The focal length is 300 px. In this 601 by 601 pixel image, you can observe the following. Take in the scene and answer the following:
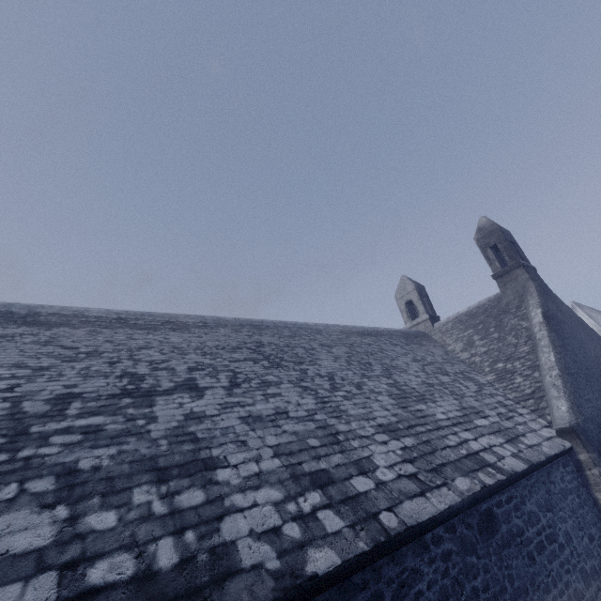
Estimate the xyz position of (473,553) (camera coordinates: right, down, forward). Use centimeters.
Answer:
(255, 372, 442)

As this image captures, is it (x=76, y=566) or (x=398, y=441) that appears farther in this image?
(x=398, y=441)

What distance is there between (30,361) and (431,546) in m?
7.61

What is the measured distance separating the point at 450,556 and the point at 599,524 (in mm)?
5412

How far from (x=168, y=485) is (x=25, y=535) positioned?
50.2 inches

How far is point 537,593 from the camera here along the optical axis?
186 inches

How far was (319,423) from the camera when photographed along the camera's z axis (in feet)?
18.7

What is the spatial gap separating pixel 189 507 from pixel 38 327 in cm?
706

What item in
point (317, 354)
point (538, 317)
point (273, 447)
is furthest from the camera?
point (538, 317)

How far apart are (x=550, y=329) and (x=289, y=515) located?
38.6 ft

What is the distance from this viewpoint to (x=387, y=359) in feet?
35.6

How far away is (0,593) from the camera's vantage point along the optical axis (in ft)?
7.70

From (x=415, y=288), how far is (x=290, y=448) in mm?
16468

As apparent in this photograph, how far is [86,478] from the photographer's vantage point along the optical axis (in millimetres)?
3477

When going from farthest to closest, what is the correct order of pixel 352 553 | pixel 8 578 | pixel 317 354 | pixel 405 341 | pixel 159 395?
1. pixel 405 341
2. pixel 317 354
3. pixel 159 395
4. pixel 352 553
5. pixel 8 578

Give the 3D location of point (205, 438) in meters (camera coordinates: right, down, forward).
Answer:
(-1.46, 2.10, 4.60)

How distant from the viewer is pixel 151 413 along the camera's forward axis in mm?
4938

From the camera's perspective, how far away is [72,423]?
14.2ft

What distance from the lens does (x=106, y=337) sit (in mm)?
7824

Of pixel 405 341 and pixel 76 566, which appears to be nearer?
pixel 76 566

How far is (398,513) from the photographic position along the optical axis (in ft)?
13.2

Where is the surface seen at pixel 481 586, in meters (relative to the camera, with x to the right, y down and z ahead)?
(2.54, 4.01, 4.22)

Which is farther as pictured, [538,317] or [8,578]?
[538,317]
